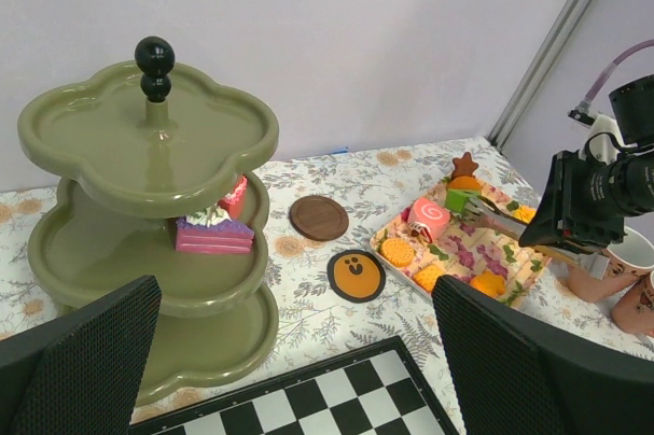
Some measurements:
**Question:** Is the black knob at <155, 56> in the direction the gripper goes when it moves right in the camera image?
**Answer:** No

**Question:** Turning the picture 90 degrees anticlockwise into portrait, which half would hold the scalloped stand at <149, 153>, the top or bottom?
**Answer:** Bottom

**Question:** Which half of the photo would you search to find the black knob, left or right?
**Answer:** Left

